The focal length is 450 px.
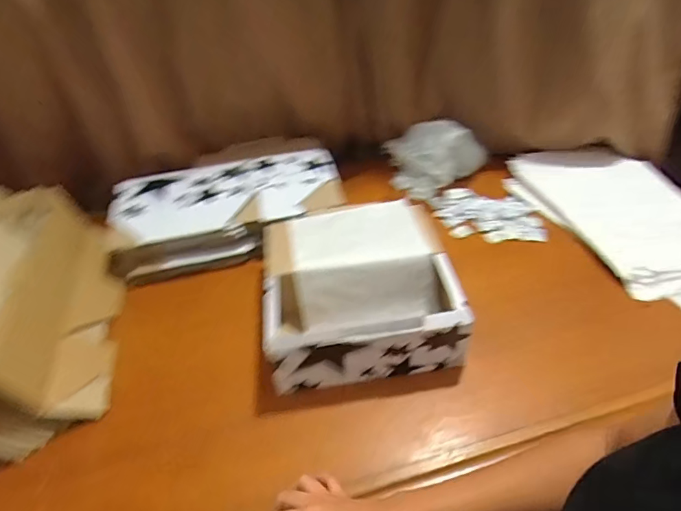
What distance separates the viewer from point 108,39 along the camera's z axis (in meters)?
0.855

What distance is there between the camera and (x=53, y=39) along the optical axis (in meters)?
0.831

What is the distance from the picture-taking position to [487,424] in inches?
24.45

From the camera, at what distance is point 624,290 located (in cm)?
77.3

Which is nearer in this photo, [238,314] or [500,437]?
[500,437]

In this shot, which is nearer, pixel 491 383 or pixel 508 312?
pixel 491 383

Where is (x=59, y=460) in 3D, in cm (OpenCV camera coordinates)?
(-37.0, 27.0, 59.1)

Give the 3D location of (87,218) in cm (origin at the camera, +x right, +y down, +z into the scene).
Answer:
(-47.9, -7.0, 85.1)

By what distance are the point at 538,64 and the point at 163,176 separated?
86.5 cm

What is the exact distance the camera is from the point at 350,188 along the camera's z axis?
111.3 centimetres

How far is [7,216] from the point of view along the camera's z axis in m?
0.714

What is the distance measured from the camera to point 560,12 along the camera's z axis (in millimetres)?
788

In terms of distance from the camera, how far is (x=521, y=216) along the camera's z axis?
946mm

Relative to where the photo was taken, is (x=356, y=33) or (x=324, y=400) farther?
(x=356, y=33)

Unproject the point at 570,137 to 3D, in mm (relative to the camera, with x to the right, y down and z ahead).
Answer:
(681, -350, 1327)

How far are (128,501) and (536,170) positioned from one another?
101.4 cm

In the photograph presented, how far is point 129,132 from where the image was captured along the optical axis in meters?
1.007

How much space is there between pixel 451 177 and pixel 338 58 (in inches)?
18.31

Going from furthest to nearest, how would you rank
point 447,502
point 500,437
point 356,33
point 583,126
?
point 583,126, point 356,33, point 500,437, point 447,502

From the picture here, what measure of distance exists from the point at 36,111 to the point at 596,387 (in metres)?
1.134

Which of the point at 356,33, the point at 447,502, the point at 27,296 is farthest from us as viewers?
the point at 356,33

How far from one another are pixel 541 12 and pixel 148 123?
81.5 centimetres

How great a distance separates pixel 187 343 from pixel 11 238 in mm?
315
